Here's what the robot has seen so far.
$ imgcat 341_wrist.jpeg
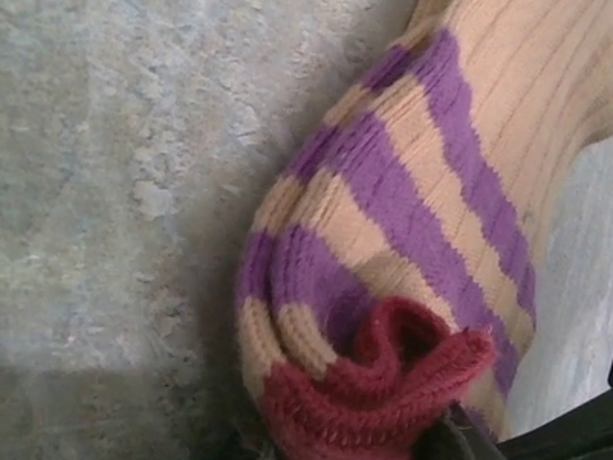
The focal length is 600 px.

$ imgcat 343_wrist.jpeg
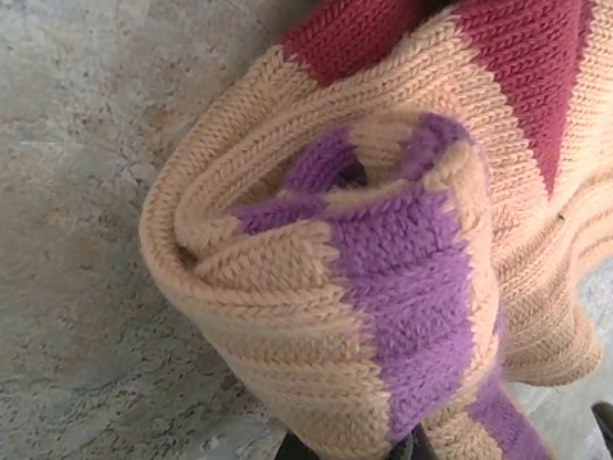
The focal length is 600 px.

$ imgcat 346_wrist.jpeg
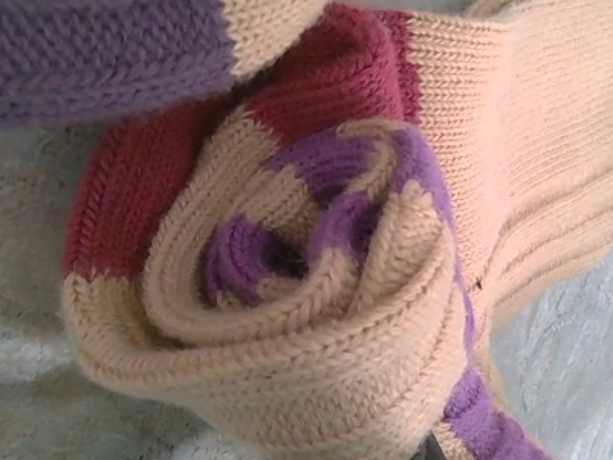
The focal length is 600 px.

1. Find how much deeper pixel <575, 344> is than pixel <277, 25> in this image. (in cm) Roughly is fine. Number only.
14
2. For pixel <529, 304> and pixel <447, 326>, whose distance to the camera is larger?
pixel <529, 304>
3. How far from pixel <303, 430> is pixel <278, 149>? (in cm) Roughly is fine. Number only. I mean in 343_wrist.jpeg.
4
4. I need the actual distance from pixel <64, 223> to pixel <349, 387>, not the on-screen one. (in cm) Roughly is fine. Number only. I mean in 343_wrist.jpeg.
4
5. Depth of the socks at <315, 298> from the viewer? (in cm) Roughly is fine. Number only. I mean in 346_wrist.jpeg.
6
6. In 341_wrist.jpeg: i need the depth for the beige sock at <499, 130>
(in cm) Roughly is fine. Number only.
12
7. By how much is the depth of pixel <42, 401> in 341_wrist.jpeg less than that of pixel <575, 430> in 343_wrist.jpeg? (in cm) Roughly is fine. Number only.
15
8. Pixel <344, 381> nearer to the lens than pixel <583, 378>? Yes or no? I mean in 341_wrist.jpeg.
yes
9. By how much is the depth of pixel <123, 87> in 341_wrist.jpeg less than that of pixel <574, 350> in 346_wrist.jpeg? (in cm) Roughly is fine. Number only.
13
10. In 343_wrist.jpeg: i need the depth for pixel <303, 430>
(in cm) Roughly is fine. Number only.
7
